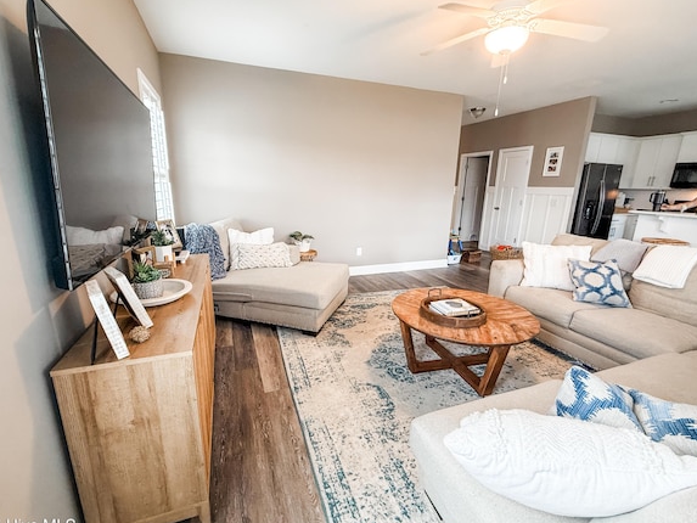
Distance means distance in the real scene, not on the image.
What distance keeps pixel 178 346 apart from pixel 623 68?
488 cm

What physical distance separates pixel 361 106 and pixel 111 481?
14.1 ft

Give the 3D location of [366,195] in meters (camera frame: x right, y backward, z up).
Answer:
(0.25, -4.45, 0.95)

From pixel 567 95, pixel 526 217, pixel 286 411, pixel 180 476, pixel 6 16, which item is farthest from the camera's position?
pixel 526 217

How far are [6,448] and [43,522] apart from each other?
31 cm

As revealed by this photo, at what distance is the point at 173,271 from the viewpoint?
6.48 feet

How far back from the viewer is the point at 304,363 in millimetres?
2323

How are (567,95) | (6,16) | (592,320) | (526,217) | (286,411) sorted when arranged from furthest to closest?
(526,217) → (567,95) → (592,320) → (286,411) → (6,16)

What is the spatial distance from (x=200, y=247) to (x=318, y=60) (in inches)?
94.0

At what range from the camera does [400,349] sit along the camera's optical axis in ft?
8.36

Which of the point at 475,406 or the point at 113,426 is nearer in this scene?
the point at 113,426

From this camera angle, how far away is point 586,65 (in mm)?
3355

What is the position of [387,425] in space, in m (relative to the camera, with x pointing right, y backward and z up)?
(0.21, -1.77, -0.92)

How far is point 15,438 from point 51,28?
3.57ft

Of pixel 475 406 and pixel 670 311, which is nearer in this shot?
pixel 475 406

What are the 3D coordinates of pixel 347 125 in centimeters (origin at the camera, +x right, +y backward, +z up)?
(-2, -414, 180)

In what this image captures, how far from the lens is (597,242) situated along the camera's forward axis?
2.86 meters

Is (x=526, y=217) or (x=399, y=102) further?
(x=526, y=217)

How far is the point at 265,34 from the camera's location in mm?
2821

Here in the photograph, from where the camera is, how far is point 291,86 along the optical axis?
3.79 metres

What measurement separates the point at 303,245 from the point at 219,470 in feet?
8.83

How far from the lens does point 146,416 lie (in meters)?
1.04

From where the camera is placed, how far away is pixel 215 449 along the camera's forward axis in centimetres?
157
